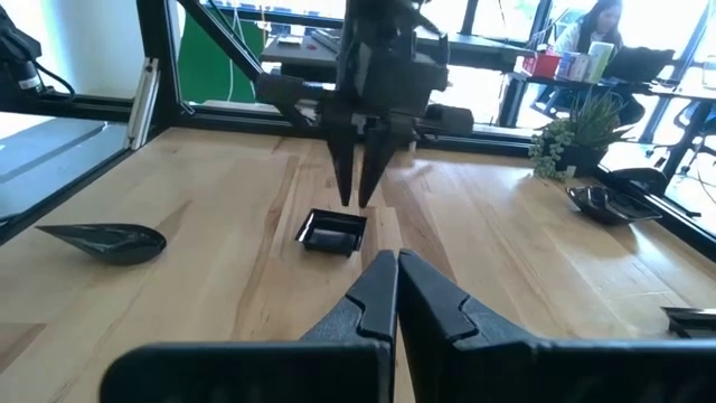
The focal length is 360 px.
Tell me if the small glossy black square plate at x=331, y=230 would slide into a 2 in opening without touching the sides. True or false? False
